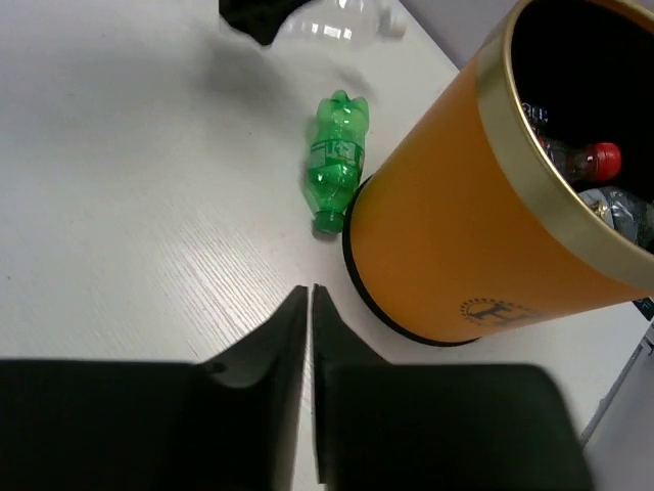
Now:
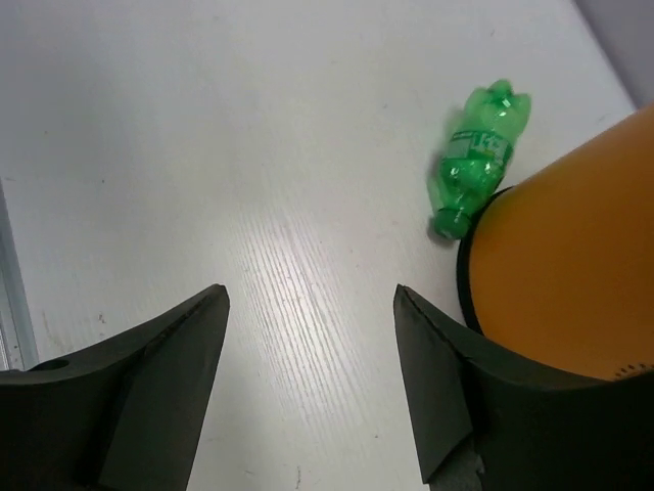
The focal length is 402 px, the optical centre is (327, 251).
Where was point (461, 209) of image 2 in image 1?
[333, 208]
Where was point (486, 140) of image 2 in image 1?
[337, 147]
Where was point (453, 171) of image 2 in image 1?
[319, 177]
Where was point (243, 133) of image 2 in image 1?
[127, 195]
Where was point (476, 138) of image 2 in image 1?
[329, 147]
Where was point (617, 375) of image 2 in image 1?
[464, 312]
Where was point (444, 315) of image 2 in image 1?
on the gripper
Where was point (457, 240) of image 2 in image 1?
[339, 233]
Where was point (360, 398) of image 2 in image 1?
hidden
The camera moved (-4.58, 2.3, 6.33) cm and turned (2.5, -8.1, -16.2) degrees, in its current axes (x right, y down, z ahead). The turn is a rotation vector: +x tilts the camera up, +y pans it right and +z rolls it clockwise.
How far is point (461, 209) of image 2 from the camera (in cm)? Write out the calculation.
Match in image 1: (333, 208)
Lens distortion: small
Corrected for the turn = (333, 208) rotated by (-2.5, 8.1, 16.2) degrees = (399, 236)
Shift in x = 399 - 461 = -62 px
Pixels from centre = 399 - 327 = 72 px
Depth = (focal length * move right - pixels from centre * move ahead) / shift = (402 * (-4.58) - 72 * 6.33) / (-62) = (-1841.16 - 455.76) / (-62) = -2296.92 / (-62) = 37.0 cm
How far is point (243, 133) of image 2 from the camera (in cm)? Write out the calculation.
Match in image 1: (127, 195)
Lens distortion: small
Corrected for the turn = (127, 195) rotated by (-2.5, 8.1, 16.2) degrees = (213, 173)
Shift in y = 173 - 133 = 40 px
Pixels from centre = 173 - 251 = -78 px
Depth = (focal length * move down - pixels from centre * move ahead) / shift = (402 * 2.3 - (-78) * 6.33) / 40 = (924.6 - (-493.74)) / 40 = 1418.34 / 40 = 35.5 cm
